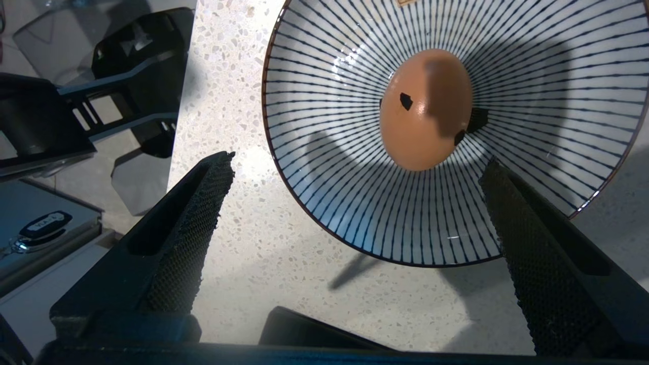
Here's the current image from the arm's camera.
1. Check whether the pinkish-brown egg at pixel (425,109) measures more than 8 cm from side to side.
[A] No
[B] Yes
[A] No
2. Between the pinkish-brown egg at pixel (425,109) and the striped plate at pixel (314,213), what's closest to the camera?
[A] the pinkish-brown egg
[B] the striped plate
[A] the pinkish-brown egg
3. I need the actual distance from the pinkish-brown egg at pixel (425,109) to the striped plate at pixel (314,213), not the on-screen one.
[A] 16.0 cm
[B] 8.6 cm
[B] 8.6 cm
